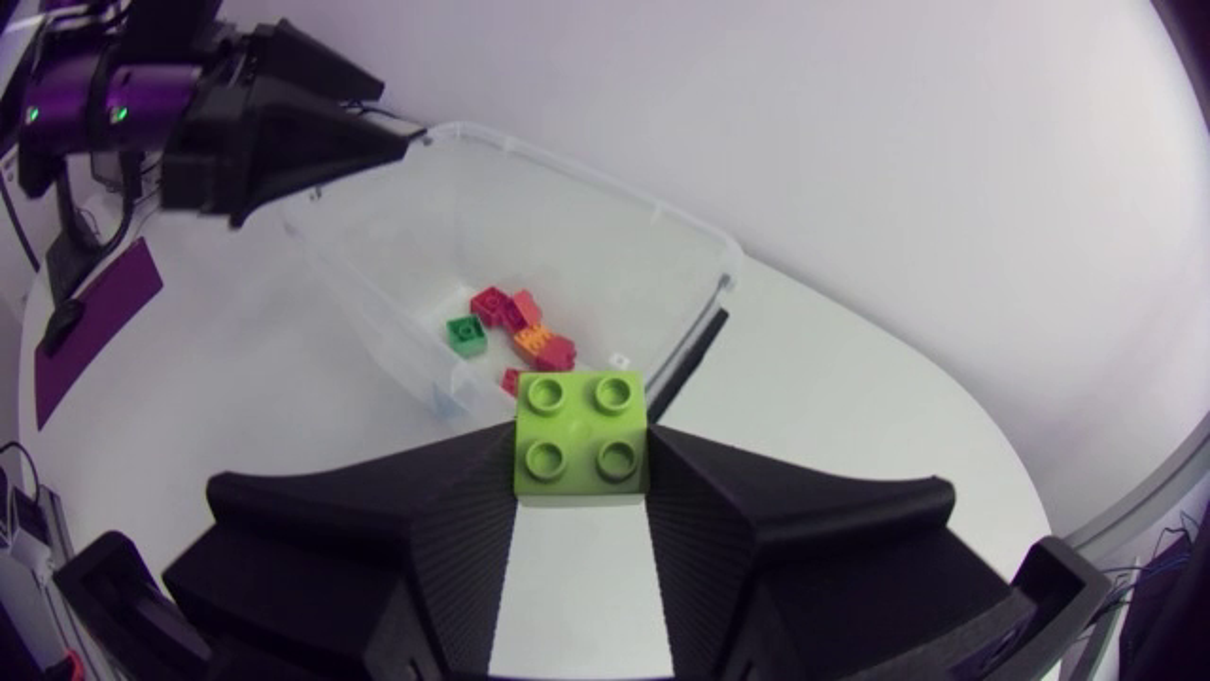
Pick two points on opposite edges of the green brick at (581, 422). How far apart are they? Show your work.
Real span ≈ 2.9 cm
Opposite edges: (581, 373), (581, 494)
Span in pixels = 494 − 373 = 121 px
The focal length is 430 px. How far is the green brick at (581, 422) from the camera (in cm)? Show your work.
Distance from the camera = focal length × real span ÷ span in pixels = 430 × 2.9 ÷ 121 = 10.3 cm
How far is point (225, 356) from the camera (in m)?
0.346
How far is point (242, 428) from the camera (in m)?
0.300
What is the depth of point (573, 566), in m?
0.280
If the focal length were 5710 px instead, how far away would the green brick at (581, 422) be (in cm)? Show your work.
Distance from the camera = focal length × real span ÷ span in pixels = 5710 × 2.9 ÷ 121 = 136.9 cm
